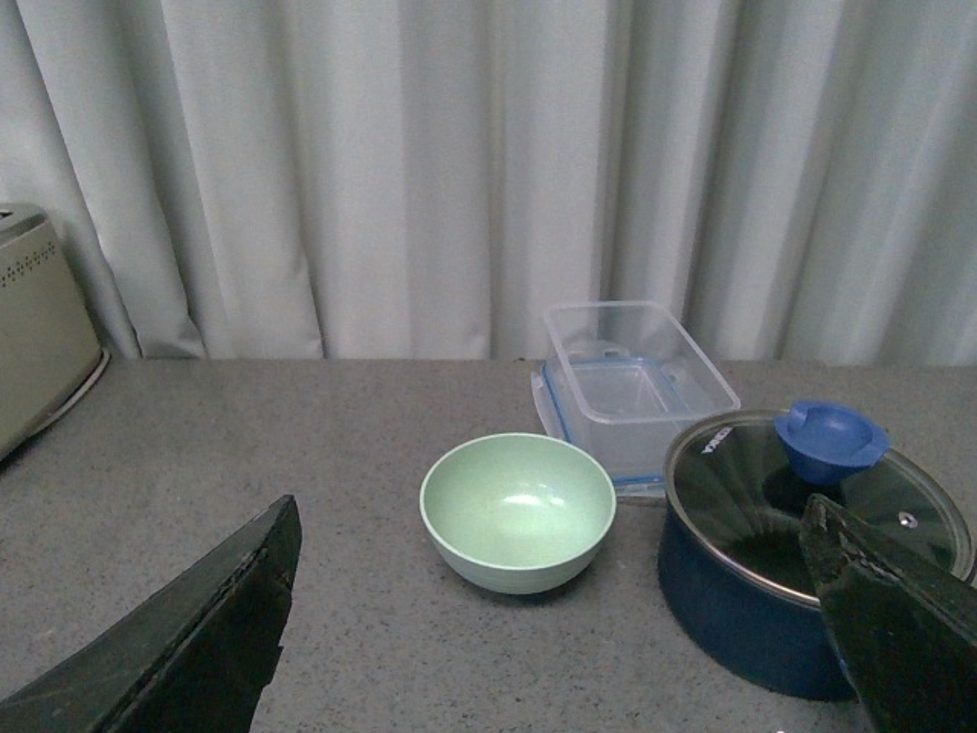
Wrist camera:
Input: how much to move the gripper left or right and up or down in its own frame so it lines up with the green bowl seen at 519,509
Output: right by 15mm, down by 258mm
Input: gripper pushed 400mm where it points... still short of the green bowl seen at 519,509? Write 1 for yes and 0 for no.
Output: 0
